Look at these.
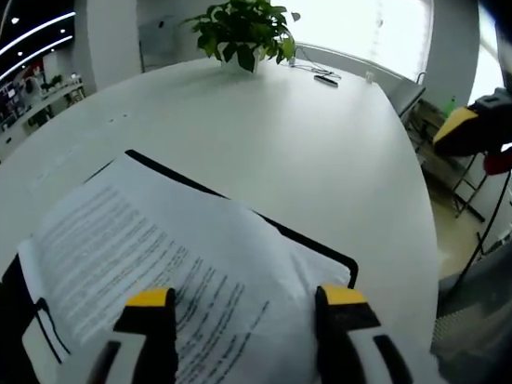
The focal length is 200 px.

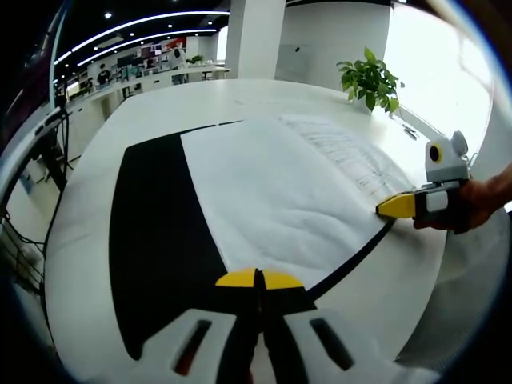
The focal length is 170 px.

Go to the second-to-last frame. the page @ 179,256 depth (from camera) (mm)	131
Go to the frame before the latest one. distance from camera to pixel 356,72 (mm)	1602
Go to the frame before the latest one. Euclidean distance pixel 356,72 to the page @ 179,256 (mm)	2287
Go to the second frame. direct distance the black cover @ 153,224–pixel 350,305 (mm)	193
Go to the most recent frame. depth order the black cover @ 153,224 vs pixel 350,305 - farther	black cover @ 153,224
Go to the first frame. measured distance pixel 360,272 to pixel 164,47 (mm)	3360
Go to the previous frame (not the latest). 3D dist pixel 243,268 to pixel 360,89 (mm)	946
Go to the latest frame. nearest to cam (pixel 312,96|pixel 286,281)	pixel 286,281
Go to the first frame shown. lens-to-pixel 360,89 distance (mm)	732
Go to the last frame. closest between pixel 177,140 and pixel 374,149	pixel 177,140
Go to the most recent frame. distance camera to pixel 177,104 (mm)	421
